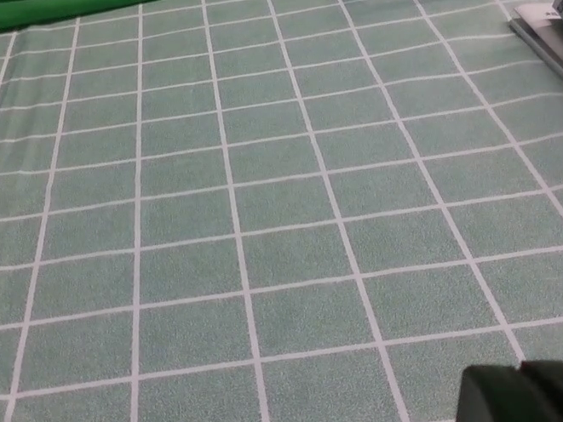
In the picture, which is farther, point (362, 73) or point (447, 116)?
point (362, 73)

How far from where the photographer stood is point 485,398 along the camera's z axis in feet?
0.347

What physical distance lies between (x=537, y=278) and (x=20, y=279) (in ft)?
0.759

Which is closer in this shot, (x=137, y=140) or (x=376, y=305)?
(x=376, y=305)

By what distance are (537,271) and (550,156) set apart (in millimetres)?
84

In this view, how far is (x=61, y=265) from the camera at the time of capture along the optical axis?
0.364m

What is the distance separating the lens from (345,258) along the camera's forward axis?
0.348 m

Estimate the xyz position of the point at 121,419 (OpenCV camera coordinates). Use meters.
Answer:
(-0.061, 0.079, 0.288)

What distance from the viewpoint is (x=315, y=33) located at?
0.530 metres

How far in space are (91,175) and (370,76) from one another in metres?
0.179

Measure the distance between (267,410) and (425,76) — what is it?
0.255m

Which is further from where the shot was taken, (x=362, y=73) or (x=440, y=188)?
(x=362, y=73)

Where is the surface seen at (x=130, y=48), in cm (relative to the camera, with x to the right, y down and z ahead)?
(-10.8, -11.6, 54.6)

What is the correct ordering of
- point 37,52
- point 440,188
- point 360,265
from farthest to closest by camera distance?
1. point 37,52
2. point 440,188
3. point 360,265

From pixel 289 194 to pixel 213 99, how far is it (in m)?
0.114

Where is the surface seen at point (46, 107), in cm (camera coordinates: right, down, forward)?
(-15.3, -6.7, 49.2)

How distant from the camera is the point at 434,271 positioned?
335mm

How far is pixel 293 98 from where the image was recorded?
1.526ft

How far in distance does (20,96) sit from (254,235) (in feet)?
0.768

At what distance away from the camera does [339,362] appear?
0.300 m

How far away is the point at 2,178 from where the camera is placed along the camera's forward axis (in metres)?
0.431

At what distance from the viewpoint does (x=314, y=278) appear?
0.339m

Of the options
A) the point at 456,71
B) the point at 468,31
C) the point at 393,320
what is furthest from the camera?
the point at 468,31
